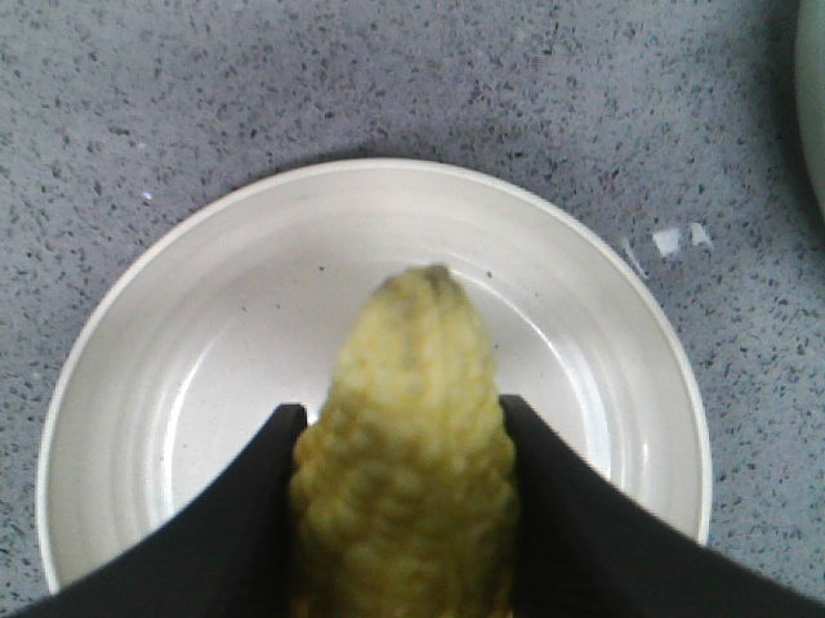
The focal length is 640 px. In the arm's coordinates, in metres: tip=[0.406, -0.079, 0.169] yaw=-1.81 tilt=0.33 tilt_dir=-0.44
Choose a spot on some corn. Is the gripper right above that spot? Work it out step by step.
Corn: pixel (405, 501)
Going straight down, the gripper lands at: (400, 440)
Gap right in the image: about -0.002 m
Gap up in the image: about 0.000 m
Image right, in the arm's axes = (cos(yaw), sin(yaw)) = (cos(-1.81), sin(-1.81)) = (-0.237, -0.972)
Image up, in the arm's axes = (-sin(yaw), cos(yaw)) = (0.972, -0.237)
Move = gap right * image right + gap up * image up = -0.002 * (-0.237, -0.972) + 0.000 * (0.972, -0.237) = (0.000, 0.002) m
Target = tip + move = (0.406, -0.079) + (0.000, 0.002) = (0.406, -0.077) m
Distance to move = sqrt(0.000^2 + 0.002^2) = 0.002 m
Lined up (within 0.02 m)? 0.002 < 0.02, so yes
